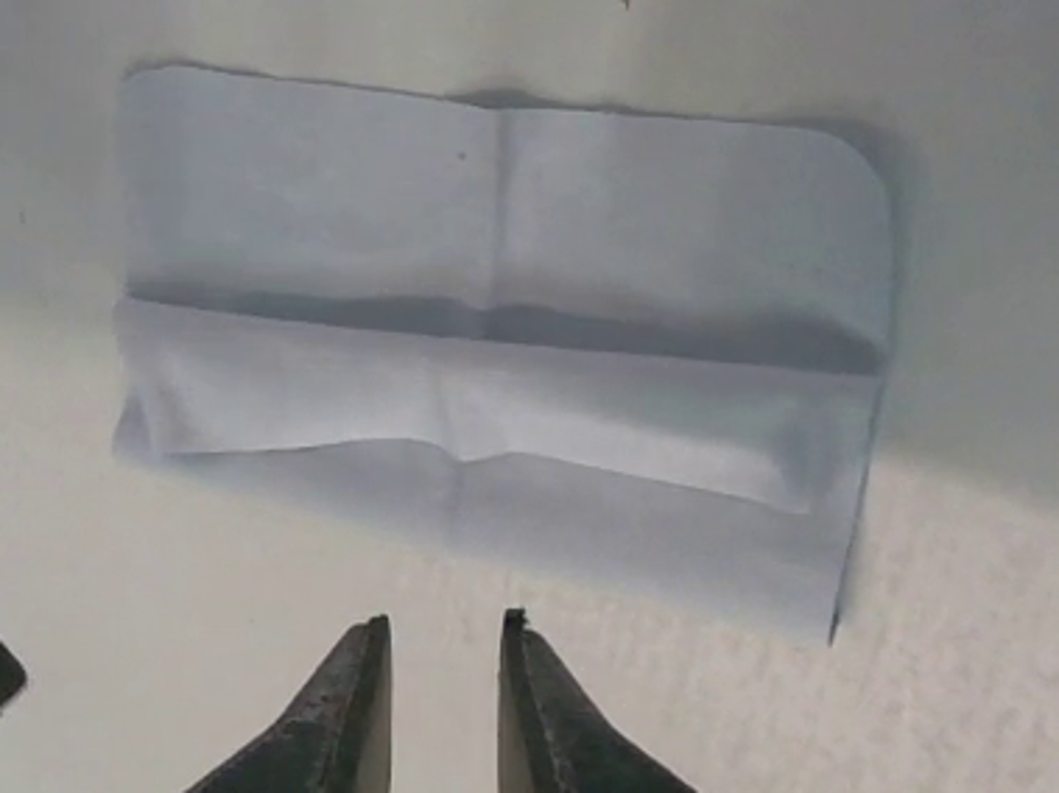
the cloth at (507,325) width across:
7.2cm
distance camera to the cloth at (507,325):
18.8cm
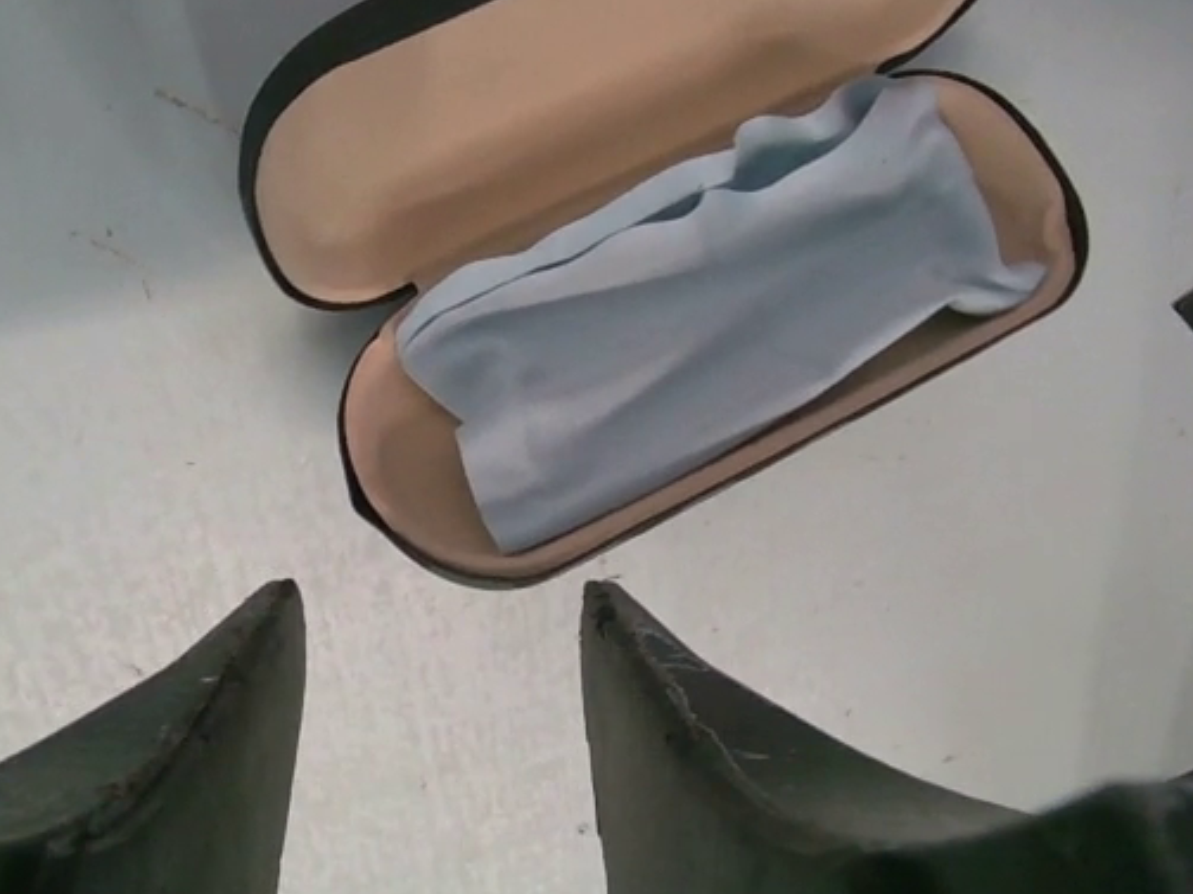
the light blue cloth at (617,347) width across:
5.5cm
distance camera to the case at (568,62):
19.8cm
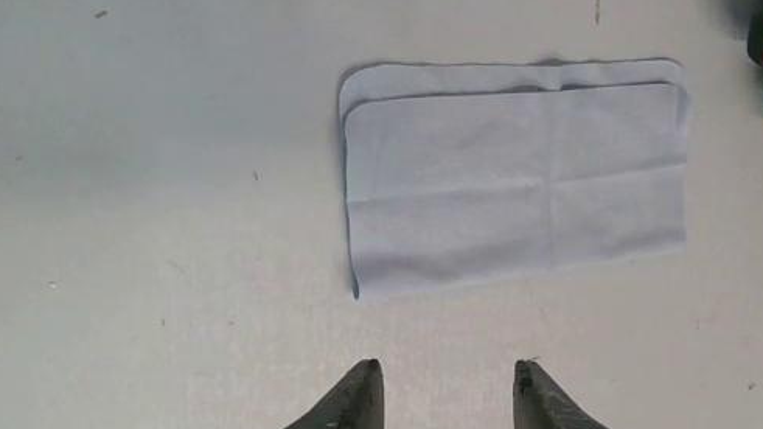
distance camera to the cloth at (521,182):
23.4cm
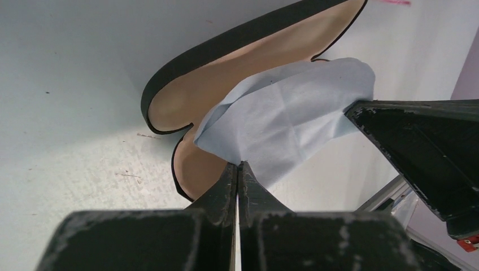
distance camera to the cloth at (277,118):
15.0cm
